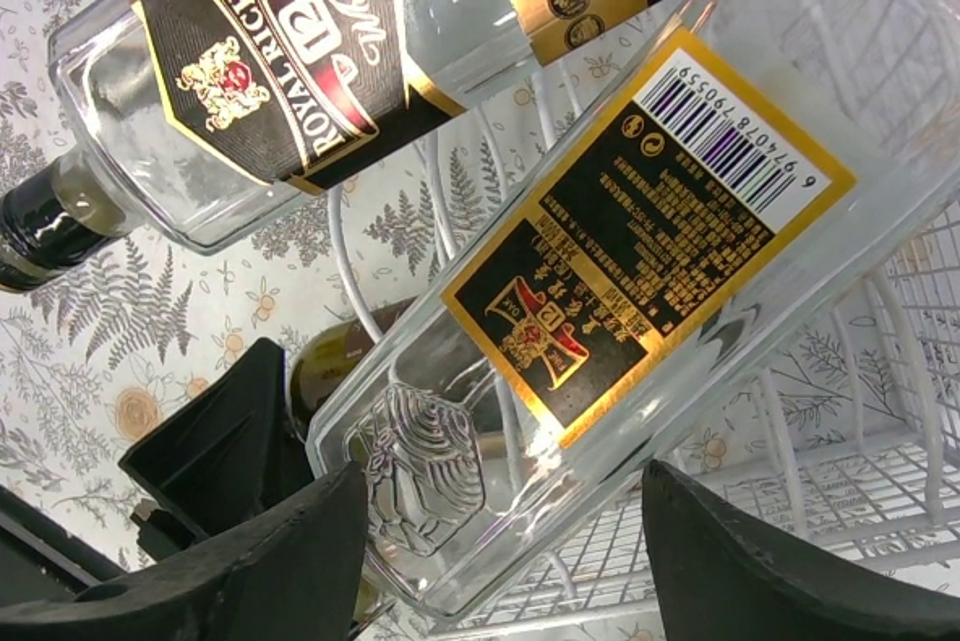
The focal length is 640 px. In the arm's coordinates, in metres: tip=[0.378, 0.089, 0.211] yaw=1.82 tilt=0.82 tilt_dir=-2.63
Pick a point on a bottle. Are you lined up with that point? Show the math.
Bottle: pixel (219, 112)
Going straight down, the gripper lands at: (504, 476)
Error right in the picture ≈ -0.072 m
Error up in the picture ≈ 0.091 m
Picture right, in the arm's axes = (cos(yaw), sin(yaw)) = (cos(1.82), sin(1.82)) = (-0.247, 0.969)
Picture up, in the arm's axes = (-sin(yaw), cos(yaw)) = (-0.969, -0.247)
Move = error right × picture right + error up × picture up = -0.072 × (-0.247, 0.969) + 0.091 × (-0.969, -0.247) = (-0.070, -0.092) m
Goal = tip + move = (0.378, 0.089) + (-0.070, -0.092) = (0.308, -0.003) m
Length of the move = √((-0.070)² + (-0.092)²) = 0.116 m
Lined up (within 0.02 m)? 0.116 ≥ 0.02, so no
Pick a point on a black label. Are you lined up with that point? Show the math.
Black label: pixel (295, 88)
Going straight down, the gripper lands at: (504, 476)
Error right in the picture ≈ -0.051 m
Error up in the picture ≈ 0.093 m
Picture right, in the arm's axes = (cos(yaw), sin(yaw)) = (cos(1.82), sin(1.82)) = (-0.247, 0.969)
Picture up, in the arm's axes = (-sin(yaw), cos(yaw)) = (-0.969, -0.247)
Move = error right × picture right + error up × picture up = -0.051 × (-0.247, 0.969) + 0.093 × (-0.969, -0.247) = (-0.078, -0.072) m
Goal = tip + move = (0.378, 0.089) + (-0.078, -0.072) = (0.300, 0.017) m
Length of the move = √((-0.078)² + (-0.072)²) = 0.106 m
Lined up (within 0.02 m)? 0.106 ≥ 0.02, so no
